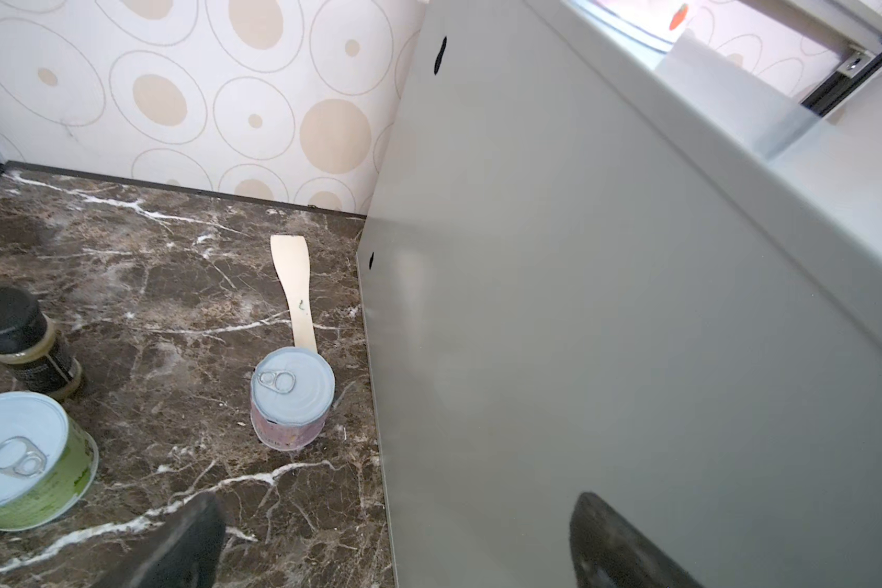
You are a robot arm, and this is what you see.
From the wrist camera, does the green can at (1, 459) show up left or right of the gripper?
Left.
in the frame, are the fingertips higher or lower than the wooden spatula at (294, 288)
Lower.
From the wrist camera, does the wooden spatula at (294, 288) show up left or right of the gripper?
Left.
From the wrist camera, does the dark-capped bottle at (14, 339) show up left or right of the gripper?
Left.
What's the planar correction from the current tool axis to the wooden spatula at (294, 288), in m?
Left: 0.126 meters and down: 0.090 meters.
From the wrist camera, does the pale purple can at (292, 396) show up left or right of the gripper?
Left.
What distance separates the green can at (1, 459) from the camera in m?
About 0.233 meters.
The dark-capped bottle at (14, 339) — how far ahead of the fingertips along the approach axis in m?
About 0.153 meters.
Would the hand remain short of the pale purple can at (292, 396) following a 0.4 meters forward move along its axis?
No.
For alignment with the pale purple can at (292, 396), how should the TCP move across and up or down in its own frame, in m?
Left: 0.090 meters and down: 0.117 meters.
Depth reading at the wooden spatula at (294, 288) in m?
About 0.460 meters.
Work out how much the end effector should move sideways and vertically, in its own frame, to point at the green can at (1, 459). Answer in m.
Left: 0.260 meters and down: 0.097 meters.
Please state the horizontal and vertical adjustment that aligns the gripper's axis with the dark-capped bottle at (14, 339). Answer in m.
Left: 0.262 meters and down: 0.036 meters.
